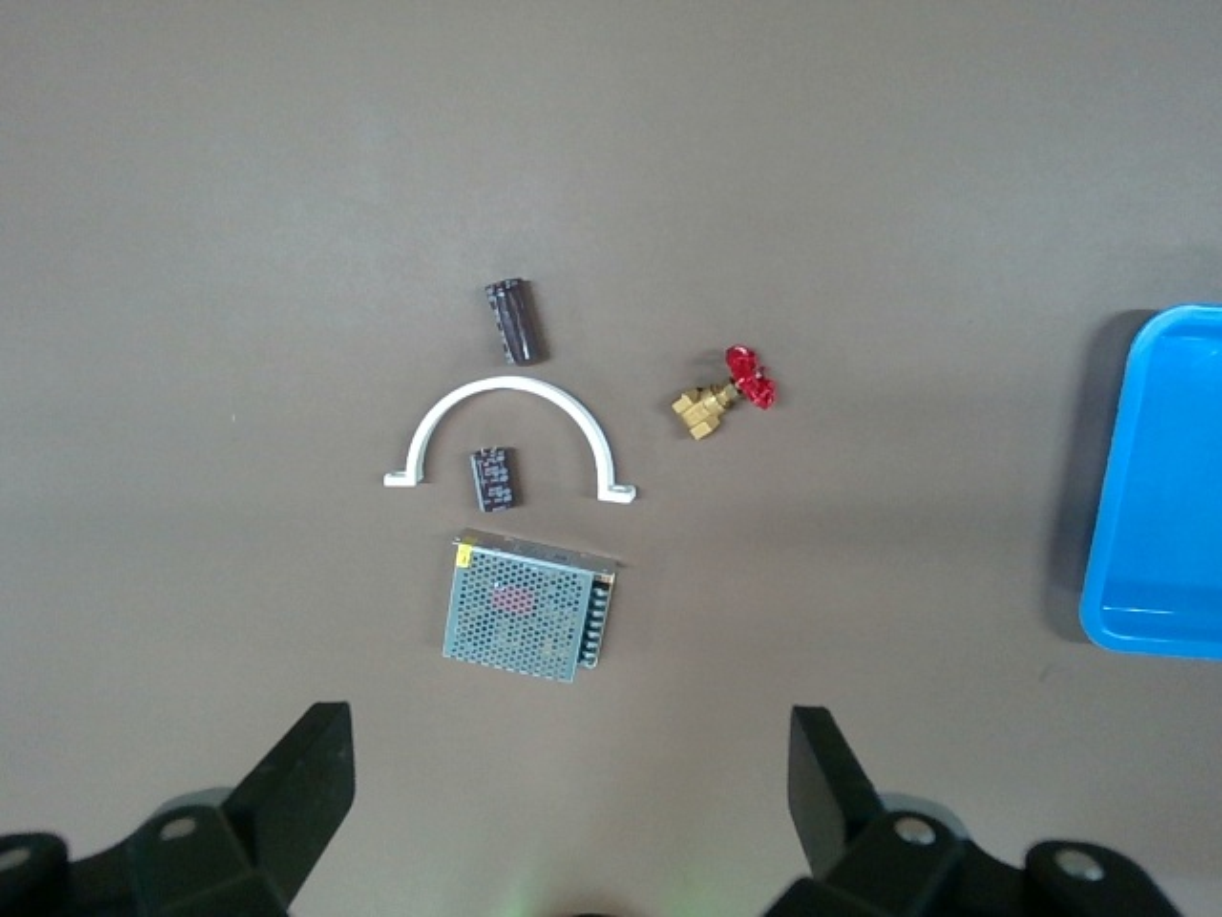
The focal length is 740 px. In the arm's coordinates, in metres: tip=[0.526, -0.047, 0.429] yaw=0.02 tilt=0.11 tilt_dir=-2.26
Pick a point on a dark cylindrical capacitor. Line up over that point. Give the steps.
Dark cylindrical capacitor: pixel (514, 321)
Going straight down, the gripper lands at: (642, 452)
Gap right in the picture ≈ -0.094 m
Gap up in the picture ≈ 0.103 m
Picture right, in the arm's axes = (cos(yaw), sin(yaw)) = (cos(0.02), sin(0.02)) = (1.000, 0.020)
Picture up, in the arm's axes = (-sin(yaw), cos(yaw)) = (-0.020, 1.000)
Move = gap right × picture right + gap up × picture up = -0.094 × (1.000, 0.020) + 0.103 × (-0.020, 1.000) = (-0.096, 0.101) m
Goal = tip + move = (0.526, -0.047) + (-0.096, 0.101) = (0.430, 0.054) m
Distance to move = √((-0.096)² + 0.101²) = 0.139 m
Lined up before moving (within 0.02 m)? 0.139 ≥ 0.02, so no
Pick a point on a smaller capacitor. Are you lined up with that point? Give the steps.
Smaller capacitor: pixel (493, 474)
Going straight down, the gripper lands at: (642, 452)
Gap right in the picture ≈ -0.116 m
Gap up in the picture ≈ -0.014 m
Picture right, in the arm's axes = (cos(yaw), sin(yaw)) = (cos(0.02), sin(0.02)) = (1.000, 0.020)
Picture up, in the arm's axes = (-sin(yaw), cos(yaw)) = (-0.020, 1.000)
Move = gap right × picture right + gap up × picture up = -0.116 × (1.000, 0.020) + (-0.014) × (-0.020, 1.000) = (-0.116, -0.016) m
Goal = tip + move = (0.526, -0.047) + (-0.116, -0.016) = (0.410, -0.063) m
Distance to move = √((-0.116)² + (-0.016)²) = 0.117 m
Lined up (within 0.02 m)? 0.117 ≥ 0.02, so no
